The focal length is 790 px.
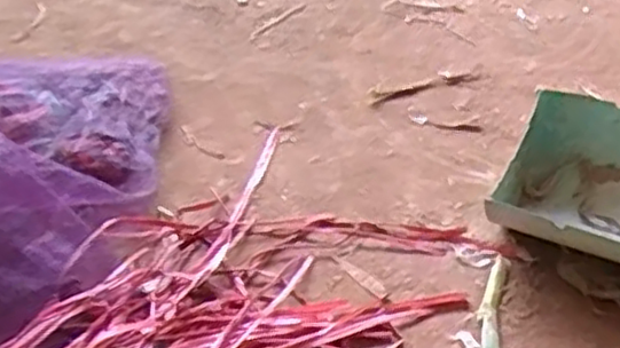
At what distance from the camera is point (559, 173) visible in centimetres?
123.4

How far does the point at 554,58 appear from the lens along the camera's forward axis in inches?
61.58

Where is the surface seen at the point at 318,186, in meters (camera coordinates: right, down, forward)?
(0.013, 0.019, 1.239)

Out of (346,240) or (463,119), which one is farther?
(463,119)

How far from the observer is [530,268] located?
3.679 feet

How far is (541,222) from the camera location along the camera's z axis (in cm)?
106.4

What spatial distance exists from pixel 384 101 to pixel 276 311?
1.758 ft

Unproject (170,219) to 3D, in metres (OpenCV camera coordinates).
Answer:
(-0.200, 0.065, 1.154)

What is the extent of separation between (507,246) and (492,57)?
544mm

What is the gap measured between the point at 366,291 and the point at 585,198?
40.0cm

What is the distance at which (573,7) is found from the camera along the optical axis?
67.94 inches

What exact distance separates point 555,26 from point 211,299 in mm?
1021

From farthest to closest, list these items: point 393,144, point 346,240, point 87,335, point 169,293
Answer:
point 393,144, point 346,240, point 169,293, point 87,335

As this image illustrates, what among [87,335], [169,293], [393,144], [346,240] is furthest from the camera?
[393,144]

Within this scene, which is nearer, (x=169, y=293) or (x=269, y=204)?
(x=169, y=293)

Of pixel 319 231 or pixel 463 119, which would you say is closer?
pixel 319 231

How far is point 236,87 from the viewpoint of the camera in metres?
1.443

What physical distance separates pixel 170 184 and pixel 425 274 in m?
0.421

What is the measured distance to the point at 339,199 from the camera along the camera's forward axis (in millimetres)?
1225

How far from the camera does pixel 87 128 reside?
1.255 meters

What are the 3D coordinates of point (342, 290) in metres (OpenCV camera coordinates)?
(0.045, 0.161, 1.085)

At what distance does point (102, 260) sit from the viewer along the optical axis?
1081 millimetres

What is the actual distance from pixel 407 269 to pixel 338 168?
0.234 metres
